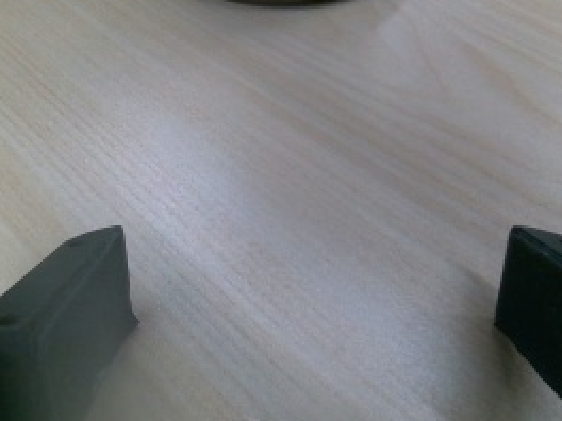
The spot at pixel (524,190) — depth in centimeters? Digits only. -> 12
Identify the one closer to the camera: the spot at pixel (98,49) or the spot at pixel (320,160). -> spot at pixel (320,160)
What's the depth to the spot at pixel (250,398) in centimeters? Digits only. -> 9
Please tell me the depth of the spot at pixel (222,232) as seen from the camera. Answer in centimeters. Digits only. -> 11
Please tell me the depth of the spot at pixel (318,5) as seen from the camera. Answer in centimeters. Digits only. -> 15
Guess how far the spot at pixel (162,26) is from the lens. Answer in centimeters. Digits only. -> 15
